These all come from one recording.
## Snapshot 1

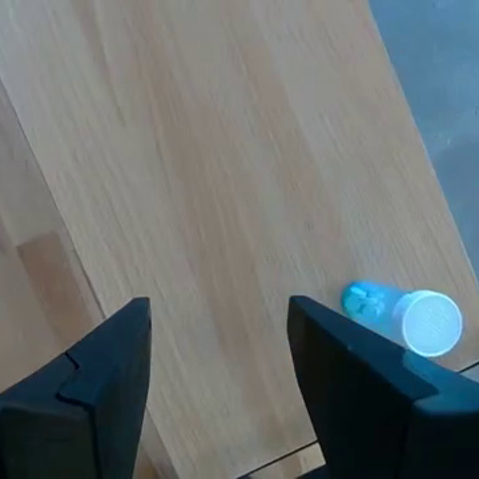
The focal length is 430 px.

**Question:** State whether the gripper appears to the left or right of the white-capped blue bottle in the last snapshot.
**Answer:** left

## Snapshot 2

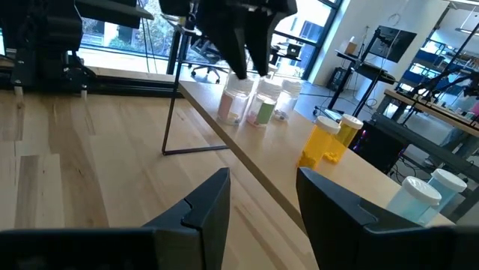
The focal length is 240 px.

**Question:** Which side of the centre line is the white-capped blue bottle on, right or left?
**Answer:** right

